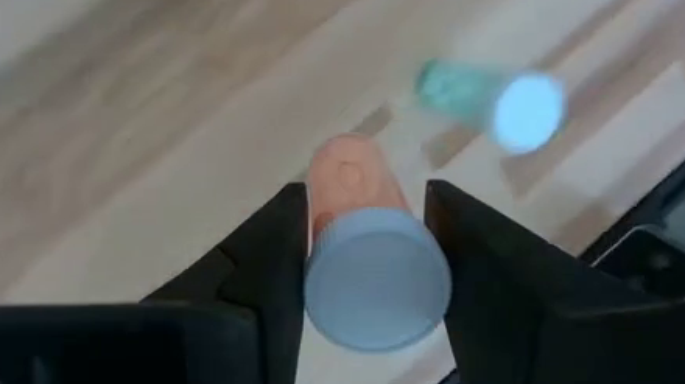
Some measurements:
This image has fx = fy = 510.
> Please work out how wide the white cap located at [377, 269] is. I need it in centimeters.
Around 2.4 cm.
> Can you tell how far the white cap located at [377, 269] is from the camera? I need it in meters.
Around 0.084 m.
